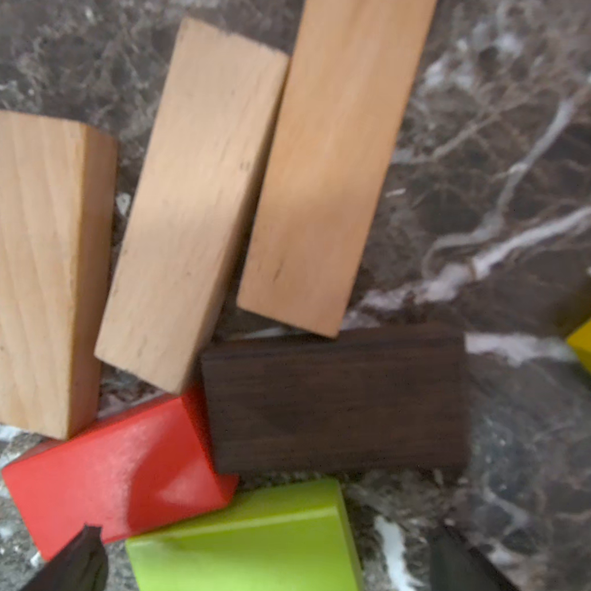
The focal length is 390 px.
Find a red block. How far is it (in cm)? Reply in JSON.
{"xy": [117, 472], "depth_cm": 10.2}
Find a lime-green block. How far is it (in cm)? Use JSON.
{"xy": [247, 563], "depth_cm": 10.0}
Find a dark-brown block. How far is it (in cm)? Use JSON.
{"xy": [339, 398], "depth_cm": 8.9}
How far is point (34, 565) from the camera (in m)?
0.133
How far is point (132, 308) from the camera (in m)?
0.094
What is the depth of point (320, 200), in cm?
8.1
